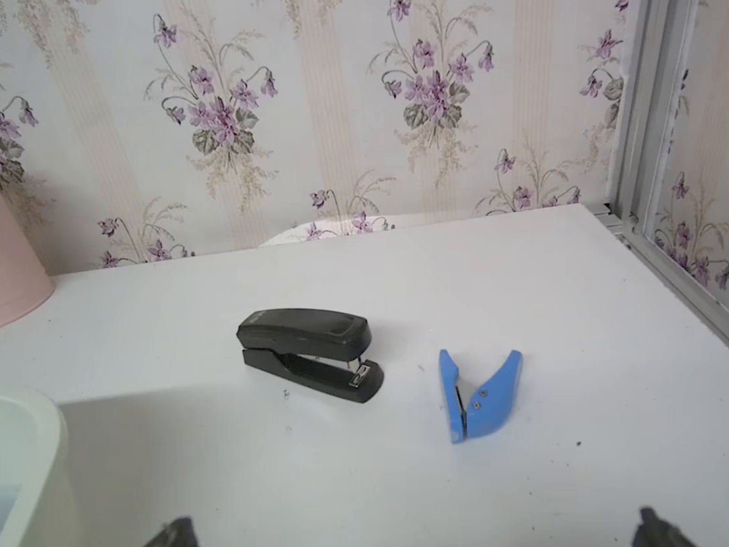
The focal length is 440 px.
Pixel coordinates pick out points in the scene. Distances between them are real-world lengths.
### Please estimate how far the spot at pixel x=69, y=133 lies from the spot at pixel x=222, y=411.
Just about 35.2 cm.

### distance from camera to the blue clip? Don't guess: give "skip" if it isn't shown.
The depth is 24.4 cm.

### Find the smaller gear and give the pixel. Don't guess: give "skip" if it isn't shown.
skip

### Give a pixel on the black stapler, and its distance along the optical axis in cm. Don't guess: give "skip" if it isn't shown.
x=309, y=352, 28.7 cm

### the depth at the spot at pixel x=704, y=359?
It's 26.7 cm away.

